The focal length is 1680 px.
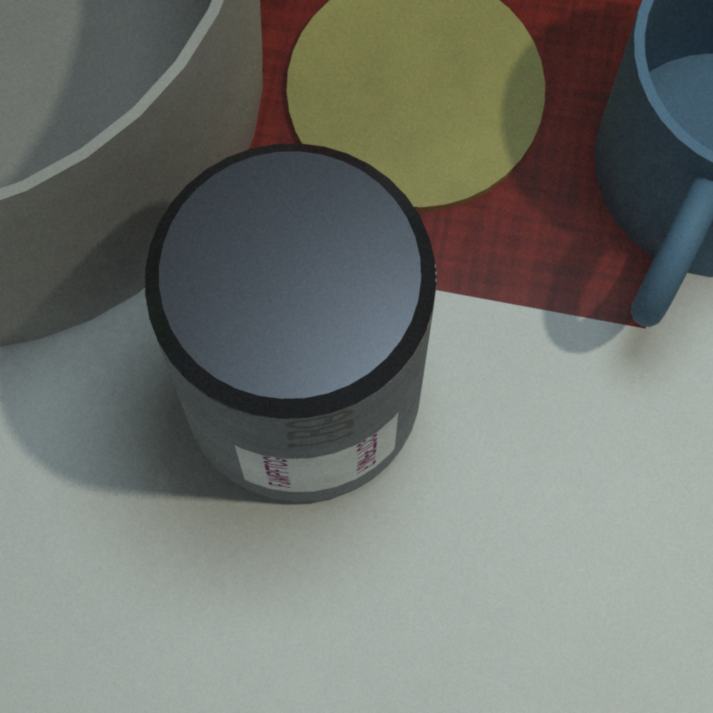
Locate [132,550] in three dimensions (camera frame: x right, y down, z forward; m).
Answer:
(-0.068, 0.059, 0.512)

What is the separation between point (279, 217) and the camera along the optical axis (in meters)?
0.426

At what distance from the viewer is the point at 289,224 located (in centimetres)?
42.5

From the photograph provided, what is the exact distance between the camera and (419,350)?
0.428 metres

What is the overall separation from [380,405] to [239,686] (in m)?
0.117

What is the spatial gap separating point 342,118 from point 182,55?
0.123 m

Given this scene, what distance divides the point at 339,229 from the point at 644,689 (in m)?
0.177

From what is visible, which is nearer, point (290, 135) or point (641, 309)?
point (641, 309)

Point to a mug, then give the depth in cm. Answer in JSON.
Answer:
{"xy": [659, 149], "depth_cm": 47.9}

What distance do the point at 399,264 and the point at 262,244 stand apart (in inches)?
1.38

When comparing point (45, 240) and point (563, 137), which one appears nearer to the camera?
point (45, 240)

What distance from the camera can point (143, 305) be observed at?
53.5 centimetres

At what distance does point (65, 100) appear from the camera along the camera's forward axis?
1.806ft

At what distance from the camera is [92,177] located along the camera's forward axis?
43.7 centimetres

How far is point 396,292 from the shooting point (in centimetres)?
42.0

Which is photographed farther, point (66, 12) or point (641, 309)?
point (66, 12)

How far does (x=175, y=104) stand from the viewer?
1.458 feet

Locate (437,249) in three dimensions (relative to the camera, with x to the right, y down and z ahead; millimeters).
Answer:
(26, -34, 540)
